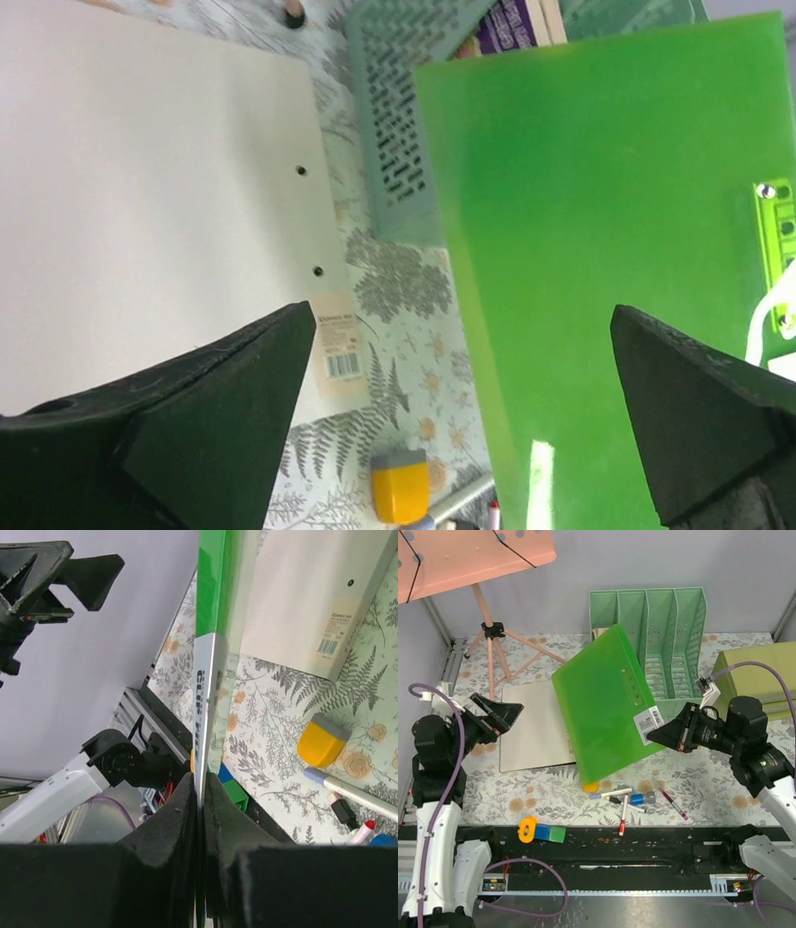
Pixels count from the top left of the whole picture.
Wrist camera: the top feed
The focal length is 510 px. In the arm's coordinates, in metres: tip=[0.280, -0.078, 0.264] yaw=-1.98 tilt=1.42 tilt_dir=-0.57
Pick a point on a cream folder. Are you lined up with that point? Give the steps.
Cream folder: at (128, 210)
Going straight down, the gripper lands at: (162, 418)
Error right in the image ≈ -0.054 m
Error up in the image ≈ 0.124 m
Image right, in the arm's axes = (cos(yaw), sin(yaw)) = (cos(-1.98), sin(-1.98)) = (-0.398, -0.917)
Image up, in the arm's axes = (-sin(yaw), cos(yaw)) = (0.917, -0.398)
Move = error right × image right + error up × image up = -0.054 × (-0.398, -0.917) + 0.124 × (0.917, -0.398) = (0.135, 0.000) m
New position = tip + move = (0.280, -0.078) + (0.135, 0.000) = (0.415, -0.078) m
Length of the move = √(0.135² + 0.000²) = 0.135 m
Lined up (within 0.02 m)? 0.135 ≥ 0.02, so no
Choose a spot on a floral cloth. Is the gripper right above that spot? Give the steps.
Floral cloth: at (400, 281)
Going straight down, the gripper lands at: (162, 418)
Error right in the image ≈ 0.174 m
Error up in the image ≈ 0.147 m
Image right, in the arm's axes = (cos(yaw), sin(yaw)) = (cos(-1.98), sin(-1.98)) = (-0.398, -0.917)
Image up, in the arm's axes = (-sin(yaw), cos(yaw)) = (0.917, -0.398)
Move = error right × image right + error up × image up = 0.174 × (-0.398, -0.917) + 0.147 × (0.917, -0.398) = (0.066, -0.218) m
New position = tip + move = (0.280, -0.078) + (0.066, -0.218) = (0.346, -0.296) m
Length of the move = √(0.066² + (-0.218)²) = 0.228 m
Lined up (within 0.02 m)? 0.228 ≥ 0.02, so no
